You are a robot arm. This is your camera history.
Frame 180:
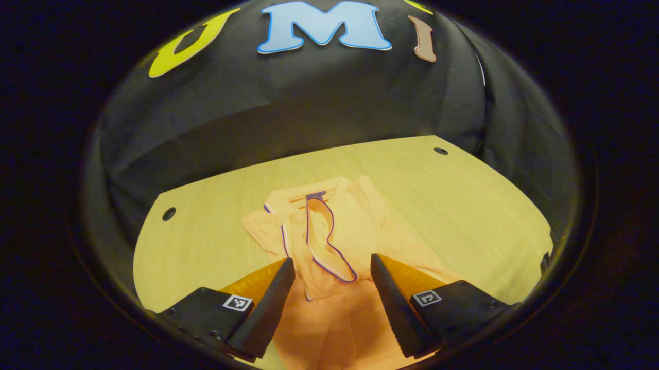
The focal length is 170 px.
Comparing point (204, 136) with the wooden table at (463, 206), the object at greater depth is point (204, 136).
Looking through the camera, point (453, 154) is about 465 mm away.
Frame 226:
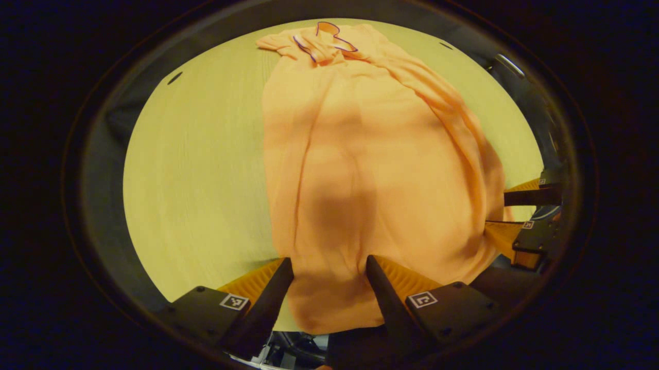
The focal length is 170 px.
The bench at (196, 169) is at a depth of 148 mm.
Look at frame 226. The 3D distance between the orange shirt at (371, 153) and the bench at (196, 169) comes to 198 mm.
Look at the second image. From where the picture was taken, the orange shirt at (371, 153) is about 142 mm away.
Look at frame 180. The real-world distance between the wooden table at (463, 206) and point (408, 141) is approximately 370 mm.
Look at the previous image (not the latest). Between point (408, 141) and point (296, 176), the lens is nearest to point (296, 176).
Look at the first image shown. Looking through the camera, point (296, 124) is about 445 mm away.
